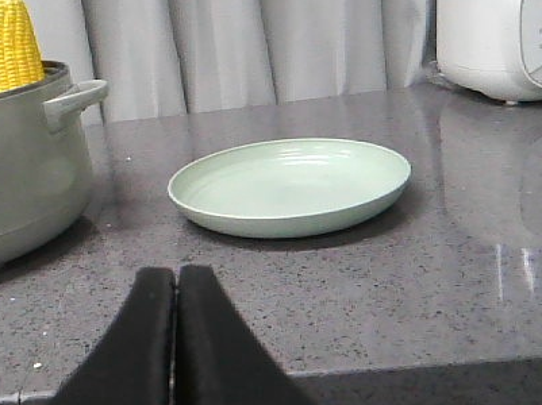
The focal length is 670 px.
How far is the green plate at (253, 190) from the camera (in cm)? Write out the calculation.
Real span ≈ 19.0 cm
Endpoints: (169, 195), (405, 181)
Span in pixels = √((405 − 169)² + (195 − 181)²) = 236 px
Distance from the camera = focal length × real span / span in pixels = 670 × 19.0 / 236 = 53.9 cm
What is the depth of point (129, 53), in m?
0.975
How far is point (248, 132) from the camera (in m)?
0.824
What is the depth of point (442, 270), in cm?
43.2
